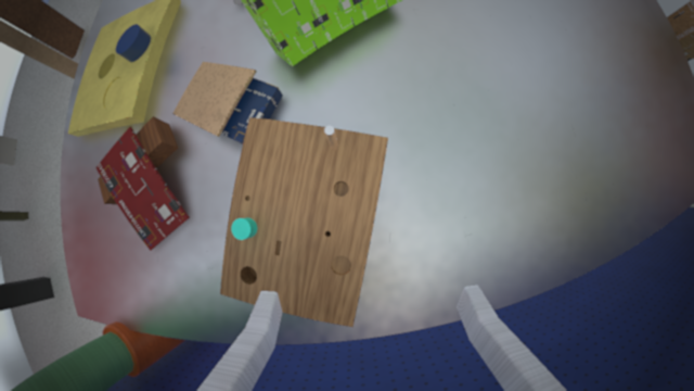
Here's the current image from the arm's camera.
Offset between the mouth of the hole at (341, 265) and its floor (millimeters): 5
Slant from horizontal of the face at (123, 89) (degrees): 7
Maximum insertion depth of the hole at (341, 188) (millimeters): 8
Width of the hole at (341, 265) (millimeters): 16
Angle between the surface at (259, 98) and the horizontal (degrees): 0
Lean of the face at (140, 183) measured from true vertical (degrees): 68
